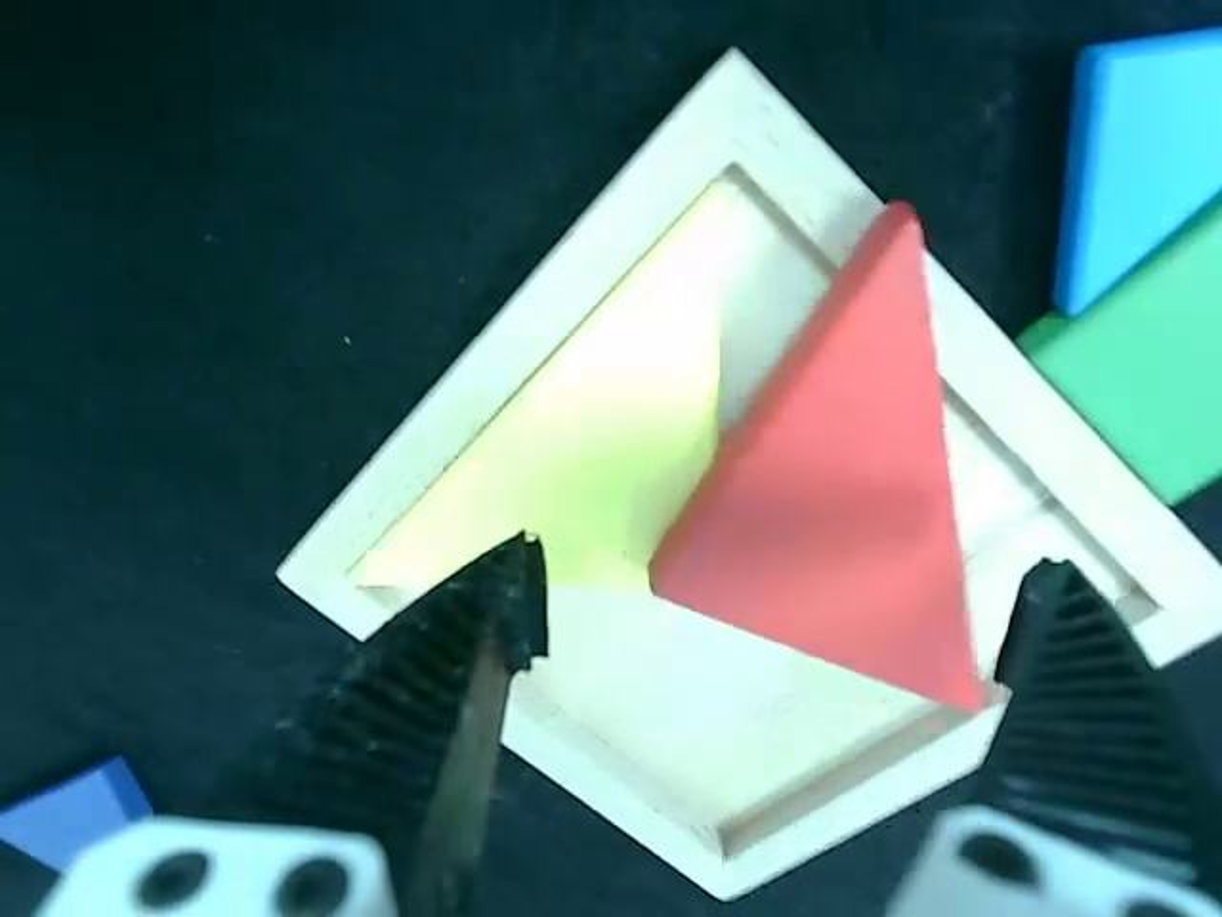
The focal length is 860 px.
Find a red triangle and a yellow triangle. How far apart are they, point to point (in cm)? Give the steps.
Red triangle: at (816, 539), depth ≈ 14.5 cm
Yellow triangle: at (592, 459), depth ≈ 15.5 cm
Difference across the image ≈ 4.0 cm
Depth difference = 15.5 − 14.5 = 1.0 cm
Distance = √(difference across the image² + depth difference²) = √(4.0² + 1.0²) = 4.1 cm
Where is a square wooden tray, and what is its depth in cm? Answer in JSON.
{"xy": [732, 749], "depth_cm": 19.1}
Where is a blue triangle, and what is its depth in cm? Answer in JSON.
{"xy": [1142, 167], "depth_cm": 12.3}
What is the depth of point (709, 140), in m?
0.127
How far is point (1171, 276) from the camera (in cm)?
13.2
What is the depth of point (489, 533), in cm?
16.4
